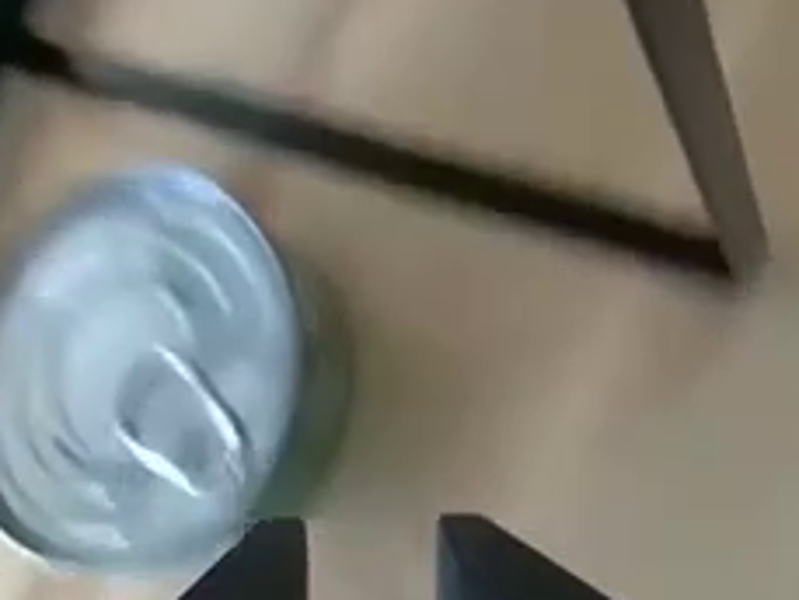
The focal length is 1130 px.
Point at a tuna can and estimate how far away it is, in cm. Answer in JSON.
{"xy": [158, 364], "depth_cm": 23.3}
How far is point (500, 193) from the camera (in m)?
0.241
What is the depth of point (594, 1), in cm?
24.1
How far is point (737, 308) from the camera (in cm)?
21.5
